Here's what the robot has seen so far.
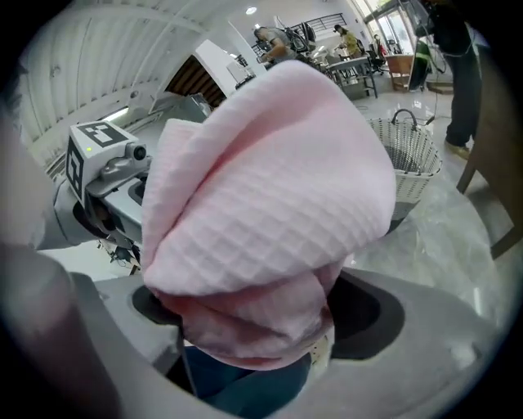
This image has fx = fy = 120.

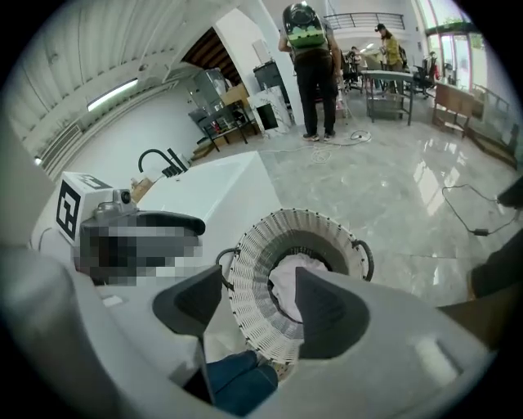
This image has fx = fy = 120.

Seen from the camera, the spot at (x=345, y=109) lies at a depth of 137 centimetres.
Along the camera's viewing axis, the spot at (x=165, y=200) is 99 centimetres out.
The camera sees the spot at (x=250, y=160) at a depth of 45 centimetres.
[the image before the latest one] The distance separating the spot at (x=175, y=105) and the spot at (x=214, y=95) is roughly 153 centimetres.
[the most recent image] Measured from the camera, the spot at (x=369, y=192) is 74 centimetres away.
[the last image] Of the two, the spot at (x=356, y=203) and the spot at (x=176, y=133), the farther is the spot at (x=176, y=133).
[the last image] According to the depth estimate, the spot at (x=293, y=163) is 130 centimetres from the camera.
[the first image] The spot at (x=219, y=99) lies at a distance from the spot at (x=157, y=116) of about 219 centimetres.
